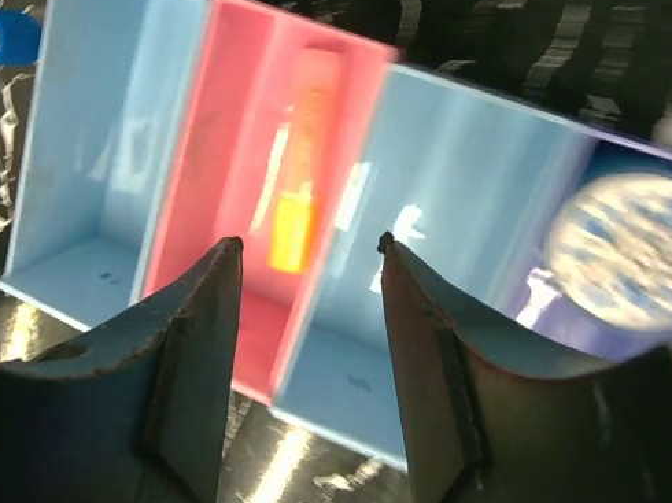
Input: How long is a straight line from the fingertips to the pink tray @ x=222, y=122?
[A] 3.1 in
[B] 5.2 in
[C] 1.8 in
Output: [B]
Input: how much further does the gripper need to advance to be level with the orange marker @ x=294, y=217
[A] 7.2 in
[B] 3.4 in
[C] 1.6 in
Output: [B]
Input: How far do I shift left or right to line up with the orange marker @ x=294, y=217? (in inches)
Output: left by 0.4 in
